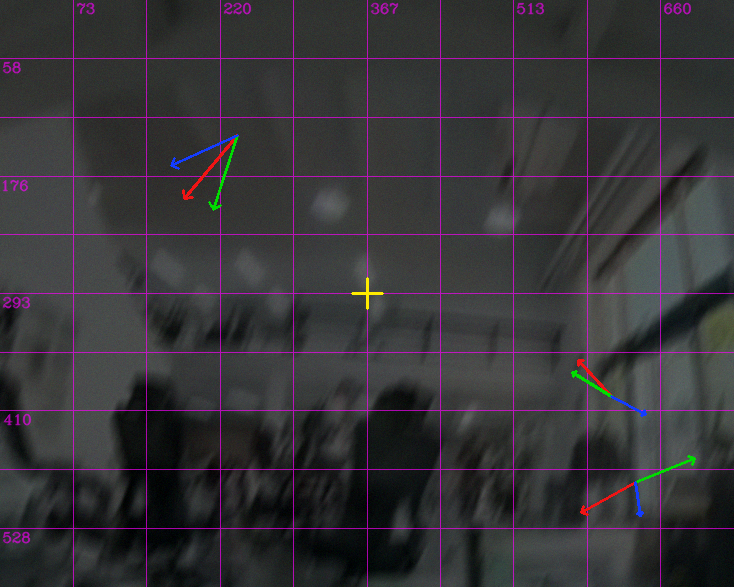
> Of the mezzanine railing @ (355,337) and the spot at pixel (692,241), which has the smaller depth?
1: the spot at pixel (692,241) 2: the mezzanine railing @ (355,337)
1
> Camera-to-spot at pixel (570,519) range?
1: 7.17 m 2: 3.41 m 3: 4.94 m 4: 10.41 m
3
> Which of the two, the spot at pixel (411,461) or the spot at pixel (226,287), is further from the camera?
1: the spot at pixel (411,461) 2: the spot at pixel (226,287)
2
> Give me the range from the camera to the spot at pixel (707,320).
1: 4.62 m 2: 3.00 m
2
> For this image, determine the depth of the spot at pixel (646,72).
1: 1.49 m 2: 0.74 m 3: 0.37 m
1
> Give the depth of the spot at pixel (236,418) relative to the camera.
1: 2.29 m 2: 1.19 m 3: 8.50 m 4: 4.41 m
3
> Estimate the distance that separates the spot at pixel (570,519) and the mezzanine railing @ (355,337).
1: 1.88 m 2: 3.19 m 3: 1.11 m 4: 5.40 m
4
